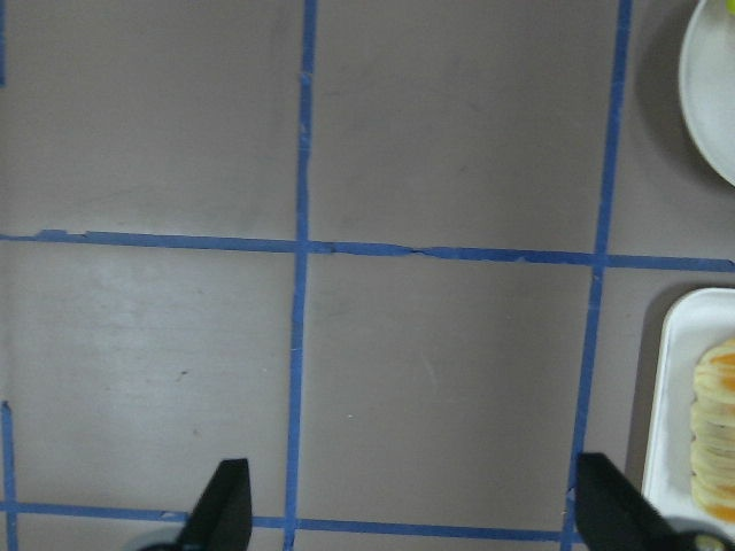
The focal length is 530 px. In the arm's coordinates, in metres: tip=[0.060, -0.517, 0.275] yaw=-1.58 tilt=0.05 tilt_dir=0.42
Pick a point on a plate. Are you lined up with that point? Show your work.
Plate: at (708, 48)
Spot straight below the gripper: (392, 322)
Offset right in the picture ≈ 0.241 m
Offset up in the picture ≈ 0.204 m
Picture right, in the arm's axes = (cos(yaw), sin(yaw)) = (cos(-1.58), sin(-1.58)) = (-0.009, -1.000)
Picture up, in the arm's axes = (-sin(yaw), cos(yaw)) = (1.000, -0.009)
Move = offset right · picture right + offset up · picture up = 0.241 · (-0.009, -1.000) + 0.204 · (1.000, -0.009) = (0.202, -0.243) m
Target = tip + move = (0.060, -0.517) + (0.202, -0.243) = (0.262, -0.760) m
Length of the move = √(0.202² + (-0.243)²) = 0.316 m
Lined up (within 0.02 m)? 0.316 ≥ 0.02, so no
